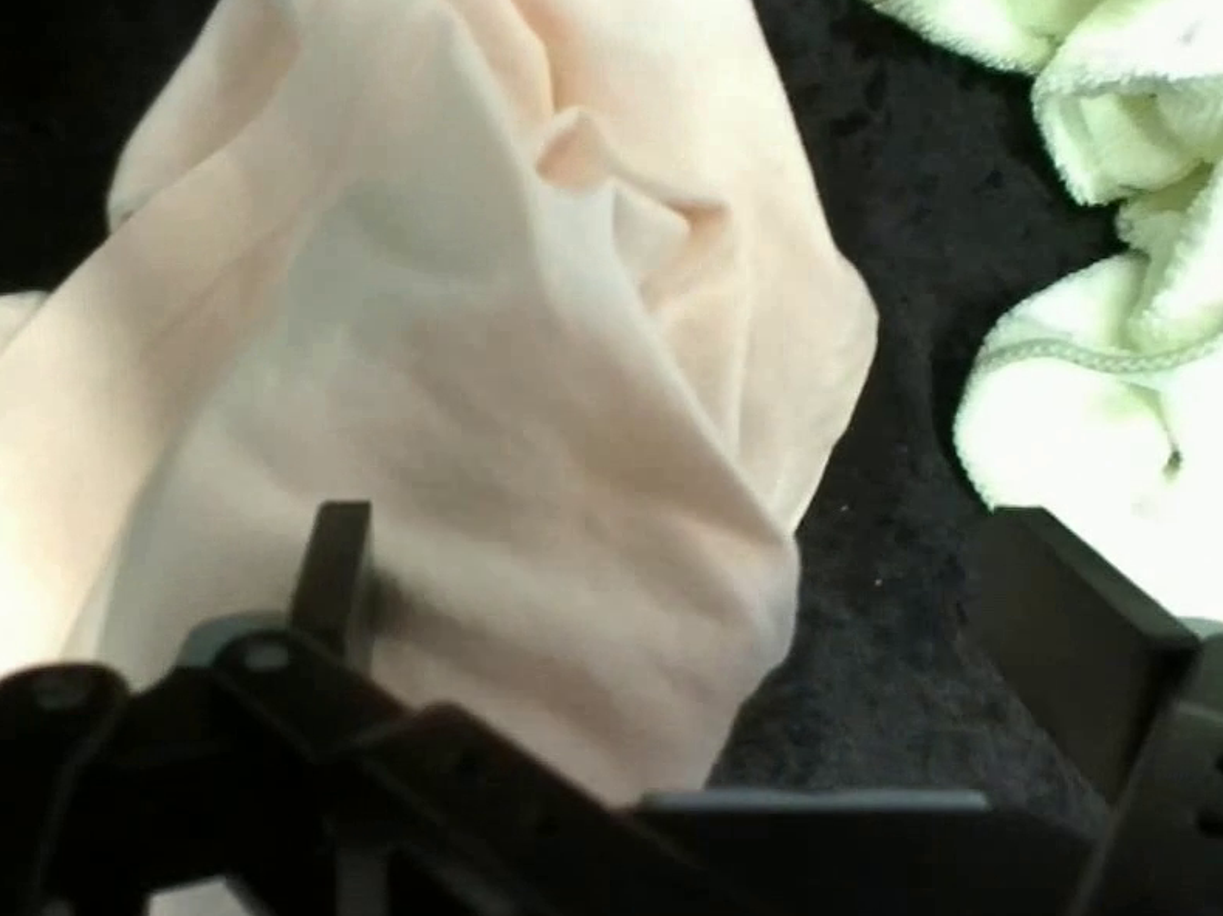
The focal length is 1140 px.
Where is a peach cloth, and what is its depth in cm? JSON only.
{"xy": [462, 334], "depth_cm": 17.3}
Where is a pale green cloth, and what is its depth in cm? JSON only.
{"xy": [1206, 118], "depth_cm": 22.6}
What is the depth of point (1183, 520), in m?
0.25
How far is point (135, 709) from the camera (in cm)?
11.2
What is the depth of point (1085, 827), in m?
0.27
